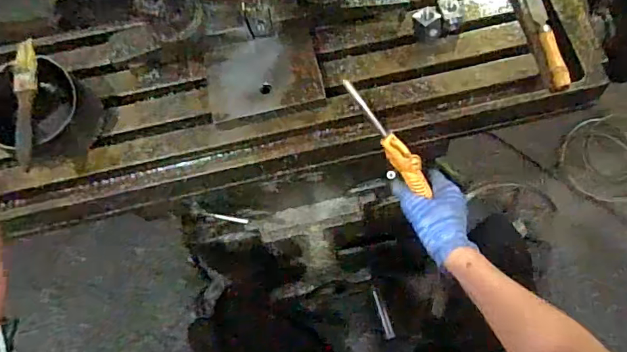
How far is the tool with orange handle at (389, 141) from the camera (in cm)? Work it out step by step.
Edge pixels: (343, 79), (431, 198)
True size parallel to the image plane ≈ 16.5 cm
Size in the image = √((431 − 343)² + (198 − 79)²) = 148 px
Focal length ≈ 470 px
Depth = focal length × true size / size in the image = 470 × 16.5 / 148 = 52.4 cm
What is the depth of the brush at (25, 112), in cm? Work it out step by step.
Edge pixels: (25, 40), (24, 169)
True size parallel to the image plane ≈ 13.5 cm
Size in the image = √((25 − 24)² + (169 − 40)²) = 129 px
Depth = focal length × true size / size in the image = 470 × 13.5 / 129 = 49.2 cm
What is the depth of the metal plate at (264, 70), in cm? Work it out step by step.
Edge pixels: (207, 89), (318, 61)
True size parallel to the image plane ≈ 13.3 cm
Size in the image = √((318 − 207)² + (89 − 61)²) = 114 px
Depth = focal length × true size / size in the image = 470 × 13.3 / 114 = 54.8 cm
